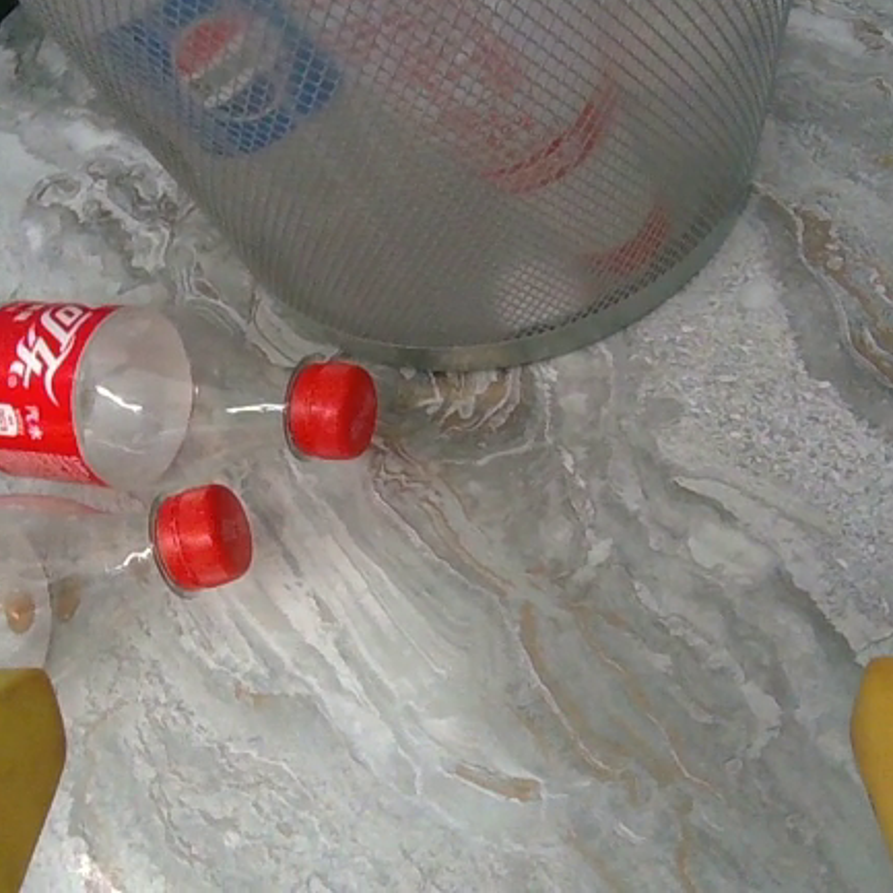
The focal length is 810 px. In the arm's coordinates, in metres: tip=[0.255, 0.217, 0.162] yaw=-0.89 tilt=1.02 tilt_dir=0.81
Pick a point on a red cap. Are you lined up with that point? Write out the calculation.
Red cap: at (335, 397)
Where the gripper would land if lowered straight down: (576, 813)
Offset right in the image ≈ -0.055 m
Offset up in the image ≈ 0.108 m
Image right, in the arm's axes = (cos(yaw), sin(yaw)) = (cos(-0.89), sin(-0.89)) = (0.629, -0.777)
Image up, in the arm's axes = (-sin(yaw), cos(yaw)) = (0.777, 0.629)
Move = offset right * image right + offset up * image up = -0.055 * (0.629, -0.777) + 0.108 * (0.777, 0.629) = (0.049, 0.111) m
Target = tip + move = (0.255, 0.217) + (0.049, 0.111) = (0.304, 0.328) m
Length of the move = sqrt(0.049^2 + 0.111^2) = 0.121 m
Lined up (within 0.02 m)? 0.121 >= 0.02, so no
